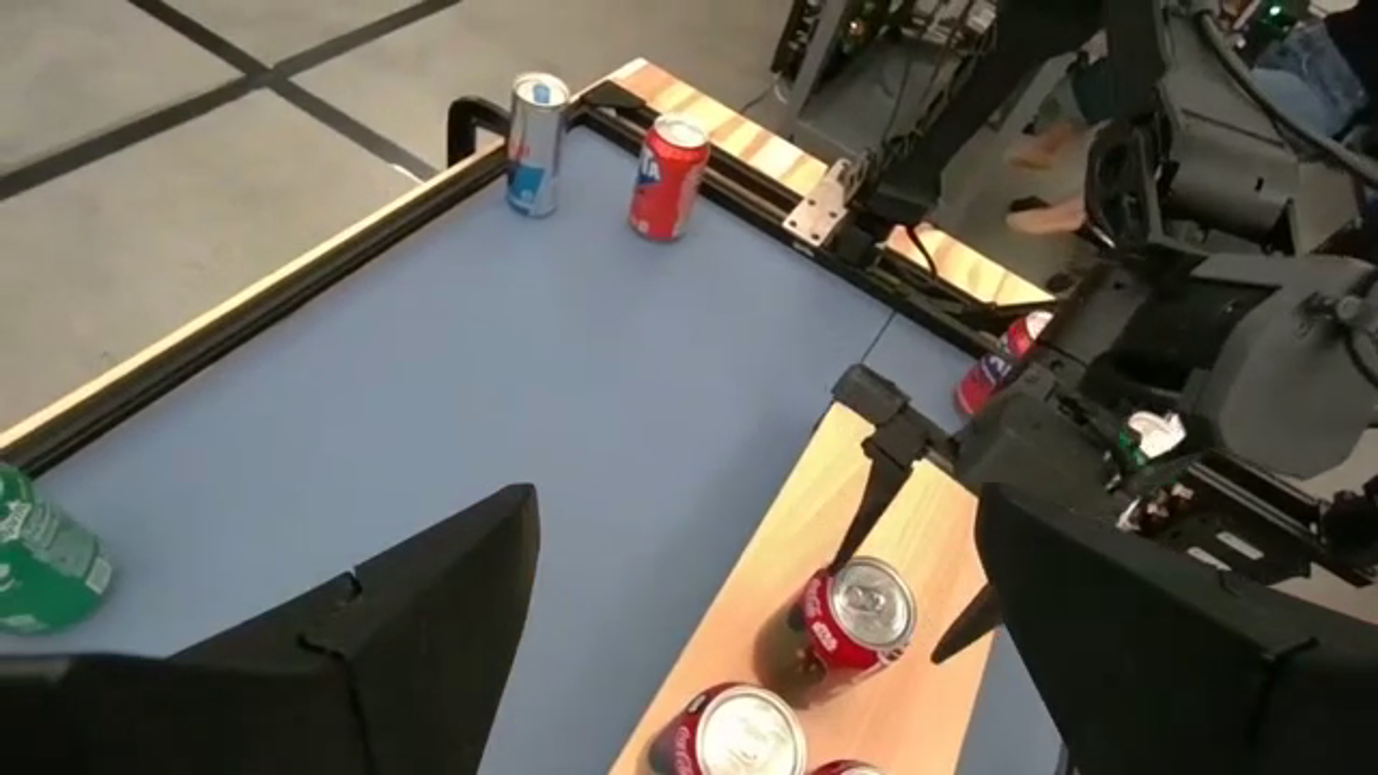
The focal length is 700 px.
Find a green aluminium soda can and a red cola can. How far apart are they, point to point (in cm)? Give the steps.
Green aluminium soda can: pixel (54, 562), depth ≈ 38.1 cm
Red cola can: pixel (840, 631), depth ≈ 38.5 cm
Difference across the image ≈ 43.5 cm
Depth difference = 38.5 - 38.1 = 0.4 cm
Total distance = sqrt(difference across the image^2 + depth difference^2) = sqrt(43.5^2 + 0.4^2) = 43.5 cm
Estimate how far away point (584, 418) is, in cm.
61.1
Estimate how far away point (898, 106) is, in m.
2.53
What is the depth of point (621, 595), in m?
0.53
